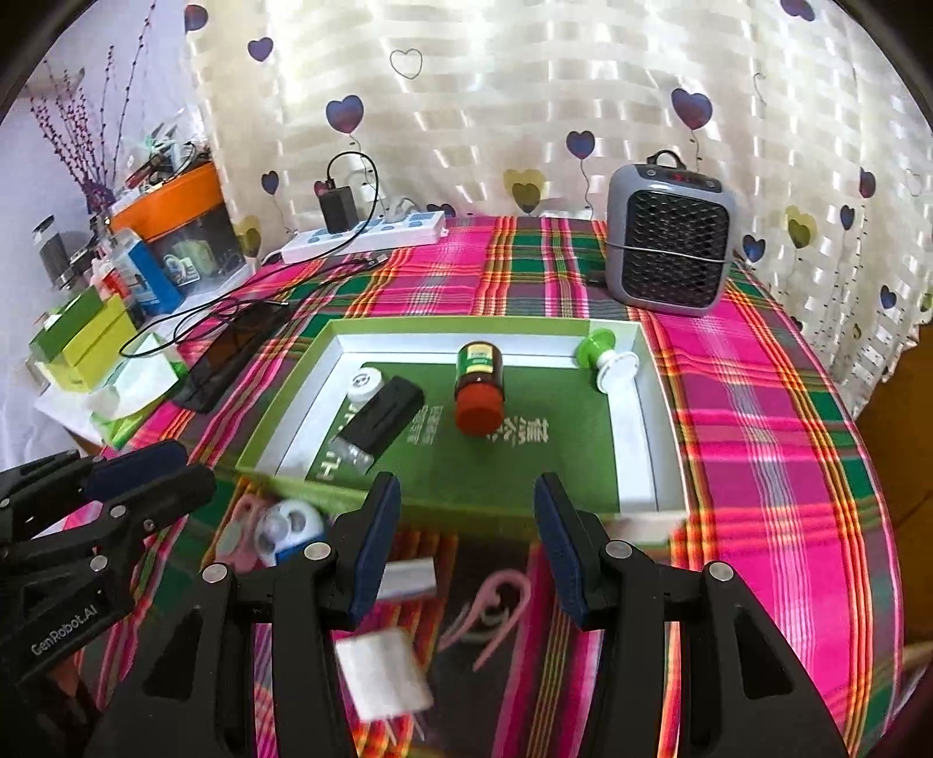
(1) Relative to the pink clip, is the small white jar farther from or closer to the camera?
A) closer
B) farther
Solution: B)
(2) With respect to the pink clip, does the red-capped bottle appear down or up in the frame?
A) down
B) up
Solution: B)
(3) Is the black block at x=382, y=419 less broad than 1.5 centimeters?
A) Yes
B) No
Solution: B)
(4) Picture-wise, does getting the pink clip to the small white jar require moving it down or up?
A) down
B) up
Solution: B)
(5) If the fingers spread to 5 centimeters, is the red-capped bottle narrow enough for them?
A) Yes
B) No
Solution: A)
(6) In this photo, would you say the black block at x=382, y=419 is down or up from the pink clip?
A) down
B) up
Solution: B)
